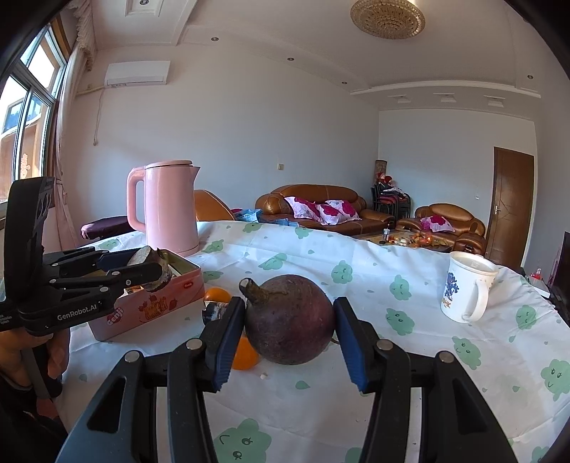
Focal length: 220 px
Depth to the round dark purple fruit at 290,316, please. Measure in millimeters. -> 94 millimeters
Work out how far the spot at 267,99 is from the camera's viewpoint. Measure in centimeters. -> 259 centimeters
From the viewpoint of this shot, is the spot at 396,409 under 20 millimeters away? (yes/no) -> No
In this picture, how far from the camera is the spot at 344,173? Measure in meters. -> 3.77 meters
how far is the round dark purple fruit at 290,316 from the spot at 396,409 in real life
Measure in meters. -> 0.06 meters
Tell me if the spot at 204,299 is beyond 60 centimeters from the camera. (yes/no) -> No
